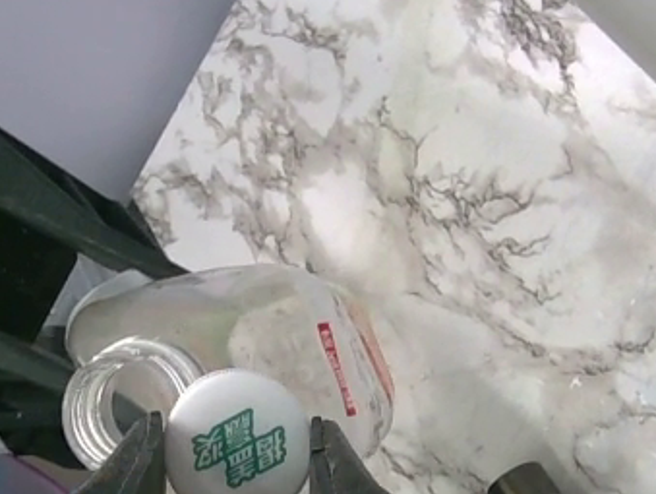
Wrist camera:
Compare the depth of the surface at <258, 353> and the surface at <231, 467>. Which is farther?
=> surface at <258, 353>
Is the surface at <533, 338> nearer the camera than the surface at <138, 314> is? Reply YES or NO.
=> NO
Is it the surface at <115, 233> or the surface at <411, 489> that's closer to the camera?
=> surface at <115, 233>
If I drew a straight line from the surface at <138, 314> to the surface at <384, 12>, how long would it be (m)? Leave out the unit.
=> 0.407
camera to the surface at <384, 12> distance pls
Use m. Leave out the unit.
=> 0.551
